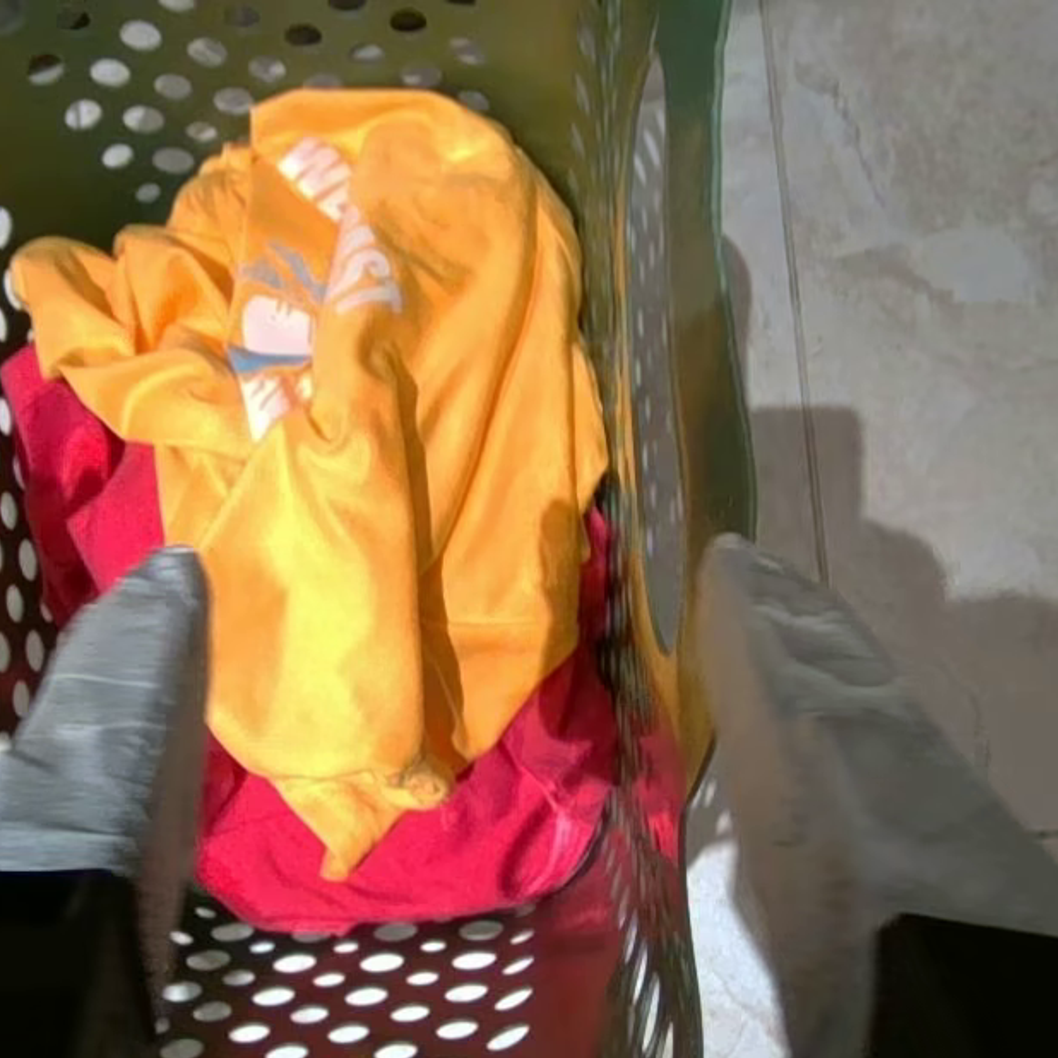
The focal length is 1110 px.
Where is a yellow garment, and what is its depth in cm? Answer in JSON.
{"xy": [368, 430], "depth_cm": 35.3}
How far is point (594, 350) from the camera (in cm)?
41.6
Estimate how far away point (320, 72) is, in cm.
42.1
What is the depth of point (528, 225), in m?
0.419
